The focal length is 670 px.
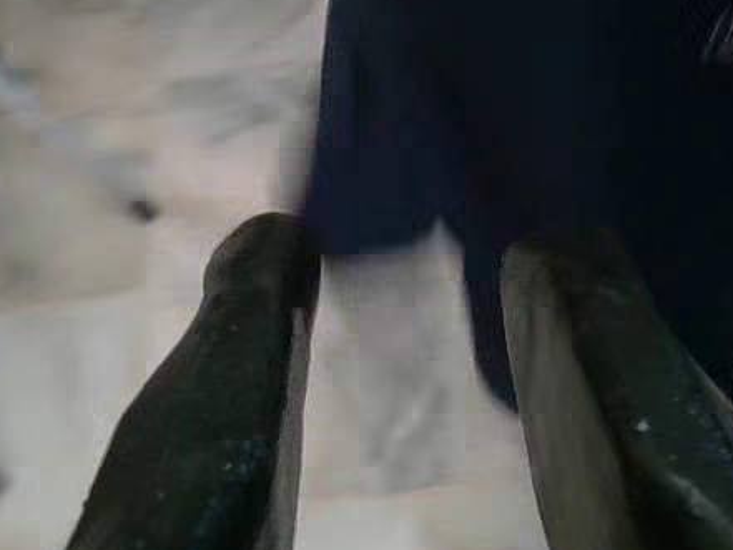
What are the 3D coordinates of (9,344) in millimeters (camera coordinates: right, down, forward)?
(-461, 90, 861)

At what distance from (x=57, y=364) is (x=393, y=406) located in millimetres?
428

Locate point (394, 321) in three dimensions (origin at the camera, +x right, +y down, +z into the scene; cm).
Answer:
(3.5, 5.5, 80.6)

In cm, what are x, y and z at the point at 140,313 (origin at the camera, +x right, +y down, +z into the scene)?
(-28.7, 4.8, 85.1)

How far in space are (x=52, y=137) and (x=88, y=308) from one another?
0.22m

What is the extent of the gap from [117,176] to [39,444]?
36.1 cm

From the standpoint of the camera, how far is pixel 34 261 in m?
0.89

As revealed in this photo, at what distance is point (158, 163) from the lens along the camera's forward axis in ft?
3.01

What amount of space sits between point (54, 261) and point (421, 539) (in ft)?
1.92

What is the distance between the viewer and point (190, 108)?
0.94 meters

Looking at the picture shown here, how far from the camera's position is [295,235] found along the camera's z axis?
9.0 cm

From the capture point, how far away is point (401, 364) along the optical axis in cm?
79.0

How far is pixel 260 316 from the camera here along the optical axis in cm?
7.0

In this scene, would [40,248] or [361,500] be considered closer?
[361,500]

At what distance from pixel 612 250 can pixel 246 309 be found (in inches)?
1.89

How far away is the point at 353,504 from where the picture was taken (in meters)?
0.75

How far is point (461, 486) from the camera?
74.0 cm

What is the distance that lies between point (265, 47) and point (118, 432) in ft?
3.15

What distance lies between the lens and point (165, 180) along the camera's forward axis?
907 millimetres
